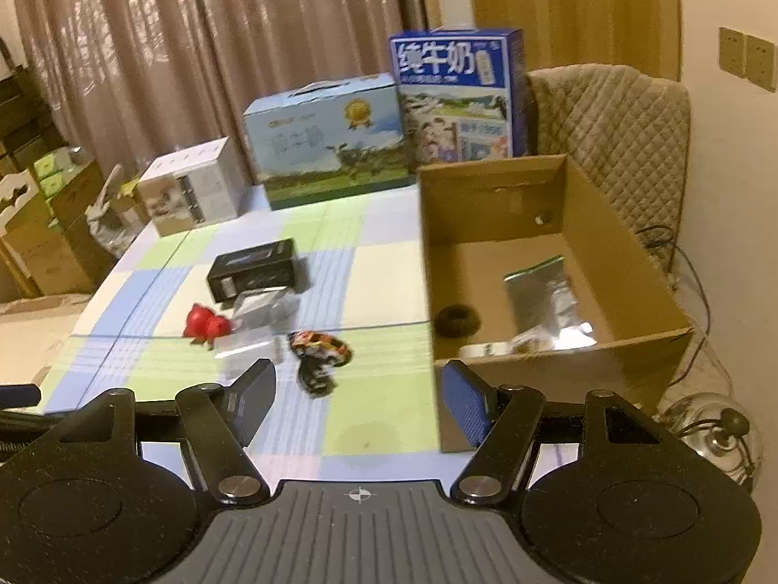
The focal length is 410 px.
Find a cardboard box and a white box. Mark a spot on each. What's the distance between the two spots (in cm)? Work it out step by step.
Cardboard box: at (328, 138), depth ≈ 71.5 cm
White box: at (190, 188), depth ≈ 75.1 cm
Offset in the image plane ≈ 28.6 cm
Depth offset = 75.1 - 71.5 = 3.6 cm
Total distance = √(offset in the image plane² + depth offset²) = √(28.6² + 3.6²) = 28.8 cm
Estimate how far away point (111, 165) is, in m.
1.741
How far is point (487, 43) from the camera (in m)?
0.568
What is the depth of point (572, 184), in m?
0.497
